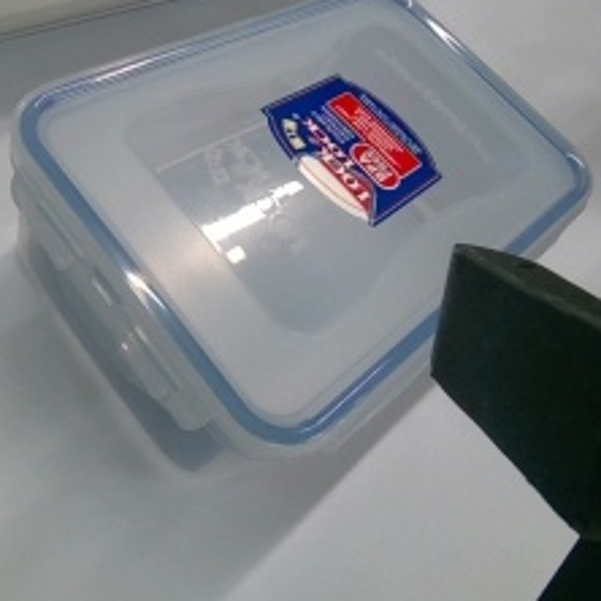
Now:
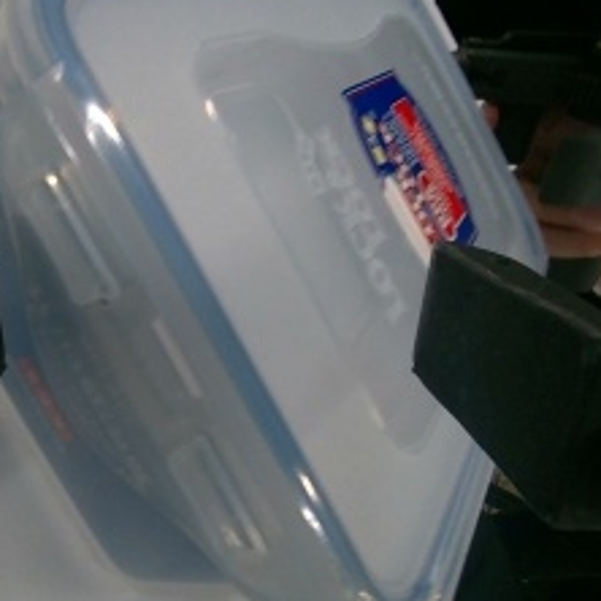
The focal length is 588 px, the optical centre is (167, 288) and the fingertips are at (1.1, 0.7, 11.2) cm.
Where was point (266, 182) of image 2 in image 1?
[177, 185]
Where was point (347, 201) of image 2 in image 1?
[253, 181]
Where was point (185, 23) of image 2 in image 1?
[123, 106]
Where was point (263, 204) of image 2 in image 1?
[173, 197]
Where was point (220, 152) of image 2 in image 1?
[146, 173]
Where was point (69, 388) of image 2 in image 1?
[82, 314]
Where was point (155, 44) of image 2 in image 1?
[100, 126]
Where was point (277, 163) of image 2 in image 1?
[188, 172]
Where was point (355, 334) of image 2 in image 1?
[256, 268]
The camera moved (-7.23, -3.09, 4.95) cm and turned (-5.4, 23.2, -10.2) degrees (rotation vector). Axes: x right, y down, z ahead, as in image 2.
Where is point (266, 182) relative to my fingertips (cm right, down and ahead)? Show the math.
In image 1: (177, 185)
Lens distortion: small
Without the rotation = (177, 185) rotated by (5.4, -23.2, 10.2) degrees = (-48, 97)
Disparity in x = -48 - 266 = -314 px
Pixels from centre = -48 - 167 = -215 px
Depth = (focal length * move right - pixels from centre * move ahead) / disparity = (588 * (-7.23) - (-215) * 4.95) / (-314) = (-4251.24 - (-1064.25)) / (-314) = -3186.99 / (-314) = 10.1 cm
Right of the camera = (x - centre x) * depth / focal length = (266 - 167) * 10.1 / 588 = 1.7 cm
Down from the camera = (y - centre y) * depth / focal length = (182 - 288) * 10.1 / 588 = -1.8 cm
Offset = (right, down, depth) - fingertips = (1.7, -1.8, 10.1) - (1.1, 0.7, 11.2) = (0.6, -2.5, -1.1) cm
If I closed now, would that point be between the fingertips? no
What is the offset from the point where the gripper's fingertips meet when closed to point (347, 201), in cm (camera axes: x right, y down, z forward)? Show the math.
In image 1: (253, 181)
Lens distortion: small
Without the rotation = (253, 181) rotated by (5.4, -23.2, 10.2) degrees = (35, 116)
Disparity in x = 35 - 347 = -312 px
Pixels from centre = 35 - 167 = -132 px
Depth = (focal length * move right - pixels from centre * move ahead) / disparity = (588 * (-7.23) - (-132) * 4.95) / (-312) = (-4251.24 - (-653.4)) / (-312) = -3597.84 / (-312) = 11.5 cm
Right of the camera = (x - centre x) * depth / focal length = (347 - 167) * 11.5 / 588 = 3.5 cm
Down from the camera = (y - centre y) * depth / focal length = (201 - 288) * 11.5 / 588 = -1.7 cm
Offset = (right, down, depth) - fingertips = (3.5, -1.7, 11.5) - (1.1, 0.7, 11.2) = (2.4, -2.4, 0.3) cm
If I closed now, would that point be between the fingertips? no
